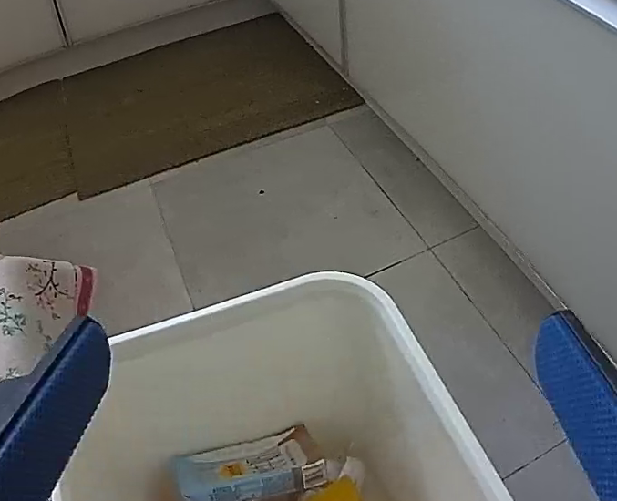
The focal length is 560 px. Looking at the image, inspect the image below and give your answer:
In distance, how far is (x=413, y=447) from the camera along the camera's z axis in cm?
36.4

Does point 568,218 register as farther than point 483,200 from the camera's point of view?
No

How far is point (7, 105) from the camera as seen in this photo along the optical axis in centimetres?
99.9

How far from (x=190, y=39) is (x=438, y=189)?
641 millimetres

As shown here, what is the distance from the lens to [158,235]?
753 millimetres

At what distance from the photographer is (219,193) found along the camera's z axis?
0.800 m

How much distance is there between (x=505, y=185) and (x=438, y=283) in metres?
0.166

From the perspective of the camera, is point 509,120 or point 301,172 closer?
point 509,120

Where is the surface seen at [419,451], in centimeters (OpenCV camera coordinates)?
(7.2, 13.5, 35.2)

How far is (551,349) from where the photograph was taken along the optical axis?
103 millimetres

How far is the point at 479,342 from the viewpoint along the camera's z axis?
60.8cm

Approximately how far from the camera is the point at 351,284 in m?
0.349

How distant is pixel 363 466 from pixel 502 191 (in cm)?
30.6

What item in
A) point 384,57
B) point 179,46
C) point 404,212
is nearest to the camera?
point 384,57

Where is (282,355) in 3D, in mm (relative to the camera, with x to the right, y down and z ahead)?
(-18, 74, 388)

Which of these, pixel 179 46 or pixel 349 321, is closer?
pixel 349 321

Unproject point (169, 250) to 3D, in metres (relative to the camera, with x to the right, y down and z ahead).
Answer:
(-0.186, 0.002, 0.736)

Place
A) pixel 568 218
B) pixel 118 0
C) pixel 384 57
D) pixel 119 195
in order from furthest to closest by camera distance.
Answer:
1. pixel 118 0
2. pixel 119 195
3. pixel 384 57
4. pixel 568 218

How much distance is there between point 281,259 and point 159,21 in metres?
0.623

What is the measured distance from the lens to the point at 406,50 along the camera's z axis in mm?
622

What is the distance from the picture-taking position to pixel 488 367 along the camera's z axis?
587 mm

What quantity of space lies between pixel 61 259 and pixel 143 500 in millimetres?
438

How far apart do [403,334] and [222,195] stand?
52.2 cm
